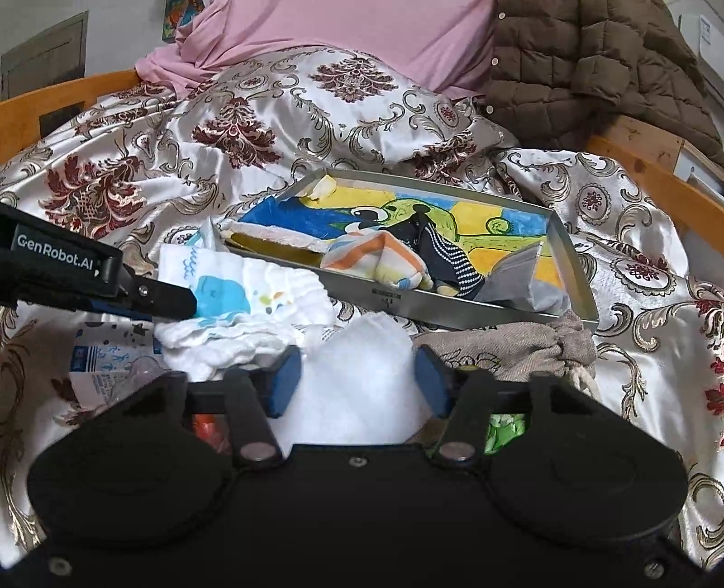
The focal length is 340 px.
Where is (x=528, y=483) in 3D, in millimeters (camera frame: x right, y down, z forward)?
(27, 32, 46)

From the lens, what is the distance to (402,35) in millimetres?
729

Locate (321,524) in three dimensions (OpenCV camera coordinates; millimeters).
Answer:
(-7, 34, 42)

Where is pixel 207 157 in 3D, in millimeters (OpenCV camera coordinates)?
(-239, -204, 432)

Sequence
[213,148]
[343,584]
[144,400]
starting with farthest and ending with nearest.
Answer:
[213,148] → [144,400] → [343,584]

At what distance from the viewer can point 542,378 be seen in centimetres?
9.0

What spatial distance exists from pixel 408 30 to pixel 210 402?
100.6 centimetres

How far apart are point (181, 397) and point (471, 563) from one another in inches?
2.95

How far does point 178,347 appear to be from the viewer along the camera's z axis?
146mm

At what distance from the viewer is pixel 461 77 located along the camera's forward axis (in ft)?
2.667

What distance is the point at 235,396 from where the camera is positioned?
3.17 inches

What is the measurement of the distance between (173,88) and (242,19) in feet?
0.903

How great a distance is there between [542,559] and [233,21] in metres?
1.045

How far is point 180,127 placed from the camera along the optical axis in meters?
0.481

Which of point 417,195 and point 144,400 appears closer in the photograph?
point 144,400

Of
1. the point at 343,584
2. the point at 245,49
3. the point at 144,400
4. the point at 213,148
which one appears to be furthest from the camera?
the point at 245,49

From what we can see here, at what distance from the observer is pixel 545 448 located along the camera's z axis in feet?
0.178

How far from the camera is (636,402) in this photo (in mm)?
207

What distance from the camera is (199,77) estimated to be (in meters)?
0.629

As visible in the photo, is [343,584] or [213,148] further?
[213,148]

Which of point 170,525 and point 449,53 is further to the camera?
point 449,53
